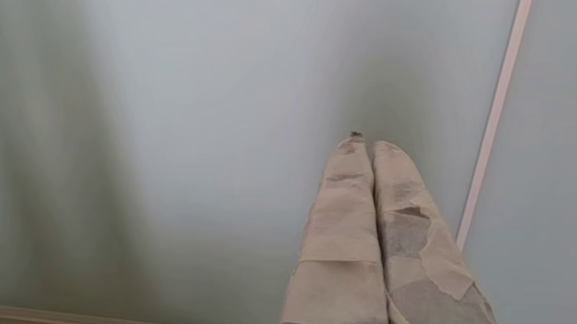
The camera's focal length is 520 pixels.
What's the distance from my viewpoint to pixel (128, 103)? In inches, please. Answer: 25.2
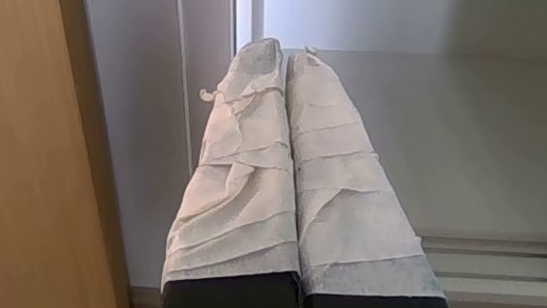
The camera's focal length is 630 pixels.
What's the distance from my viewpoint to pixel (0, 51)? In inches, please. Answer: 18.5
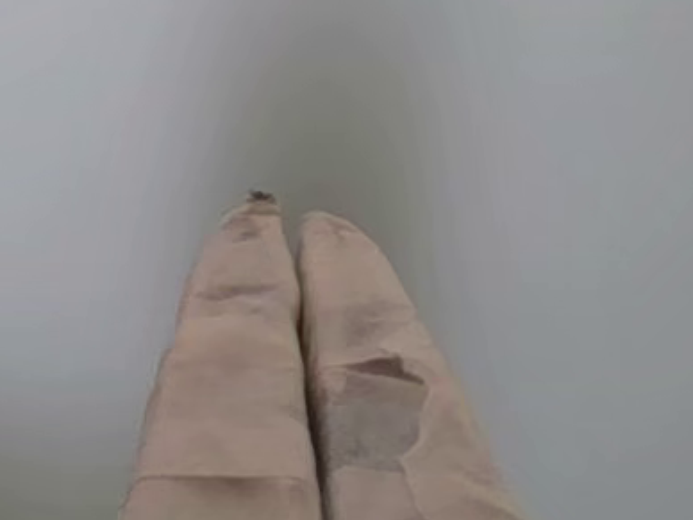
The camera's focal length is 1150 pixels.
What's the distance from my viewpoint to pixel (140, 310)? In inches, please. Answer: 25.7
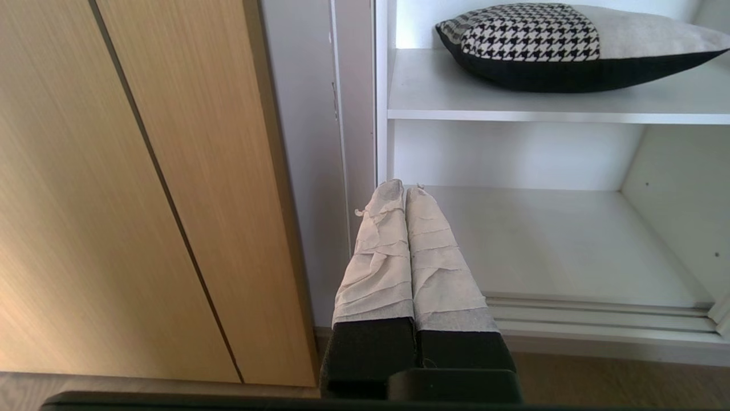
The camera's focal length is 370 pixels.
What's the distance from my viewpoint to pixel (697, 145)? In inches, please. Answer: 33.8
